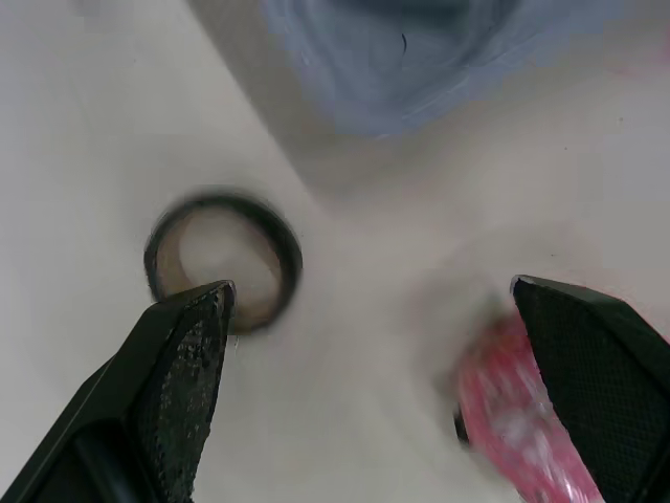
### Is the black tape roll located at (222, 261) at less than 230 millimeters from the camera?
yes

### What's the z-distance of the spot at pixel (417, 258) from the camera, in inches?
4.1 inches

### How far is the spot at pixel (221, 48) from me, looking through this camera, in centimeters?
9.0 centimeters

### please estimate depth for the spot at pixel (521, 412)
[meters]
0.101 meters

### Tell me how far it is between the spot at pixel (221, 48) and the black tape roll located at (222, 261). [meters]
0.050 meters

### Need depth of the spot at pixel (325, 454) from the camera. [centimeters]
12.4 centimeters

